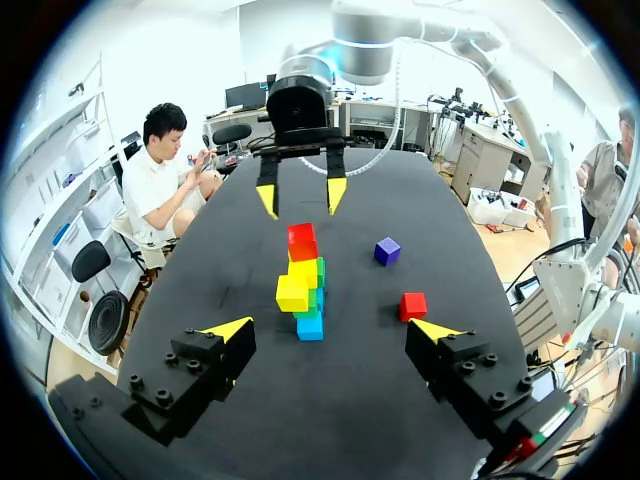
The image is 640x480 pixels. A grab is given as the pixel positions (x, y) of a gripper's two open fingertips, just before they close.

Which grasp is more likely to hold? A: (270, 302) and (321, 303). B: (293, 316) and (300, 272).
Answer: A

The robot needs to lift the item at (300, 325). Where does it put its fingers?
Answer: [[270, 263], [336, 255]]

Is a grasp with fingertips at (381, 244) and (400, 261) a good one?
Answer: Yes

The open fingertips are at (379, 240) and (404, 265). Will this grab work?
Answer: Yes

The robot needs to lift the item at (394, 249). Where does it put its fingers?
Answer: [[375, 242], [399, 268]]

